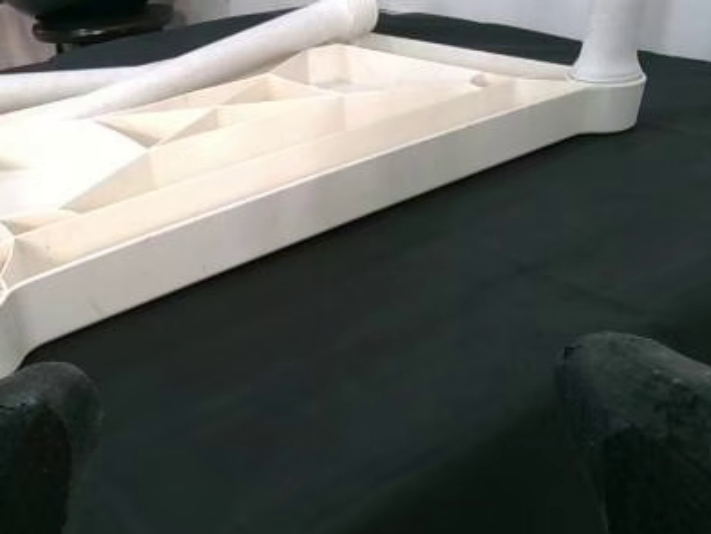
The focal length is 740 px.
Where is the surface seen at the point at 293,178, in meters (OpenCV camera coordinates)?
(-0.035, -0.050, 0.428)

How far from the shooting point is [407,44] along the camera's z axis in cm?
66.9

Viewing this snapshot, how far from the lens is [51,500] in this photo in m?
0.078

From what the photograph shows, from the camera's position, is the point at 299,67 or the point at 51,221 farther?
the point at 299,67

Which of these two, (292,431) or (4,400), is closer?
(4,400)

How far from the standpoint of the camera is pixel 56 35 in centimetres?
119.1

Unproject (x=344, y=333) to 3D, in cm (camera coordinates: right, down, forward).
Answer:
(-0.5, 2.9, 31.5)

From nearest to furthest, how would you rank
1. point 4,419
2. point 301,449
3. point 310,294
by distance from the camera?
point 4,419, point 301,449, point 310,294

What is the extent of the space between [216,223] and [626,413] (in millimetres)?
285

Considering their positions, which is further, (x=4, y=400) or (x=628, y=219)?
(x=628, y=219)

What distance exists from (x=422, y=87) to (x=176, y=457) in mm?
349

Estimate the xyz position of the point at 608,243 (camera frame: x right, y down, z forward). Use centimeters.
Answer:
(12.7, -1.1, 38.6)

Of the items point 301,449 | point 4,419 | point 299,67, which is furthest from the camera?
point 299,67

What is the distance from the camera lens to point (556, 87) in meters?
0.529

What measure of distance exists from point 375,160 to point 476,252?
0.243 ft

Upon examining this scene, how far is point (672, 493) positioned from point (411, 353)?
0.227 metres

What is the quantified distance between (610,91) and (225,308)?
32.3 centimetres

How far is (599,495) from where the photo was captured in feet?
0.297

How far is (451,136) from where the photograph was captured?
17.18 inches

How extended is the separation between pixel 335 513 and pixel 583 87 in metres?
0.382

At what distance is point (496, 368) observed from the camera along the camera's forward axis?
0.293 m

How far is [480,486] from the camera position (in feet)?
0.817

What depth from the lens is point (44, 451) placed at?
0.255 feet
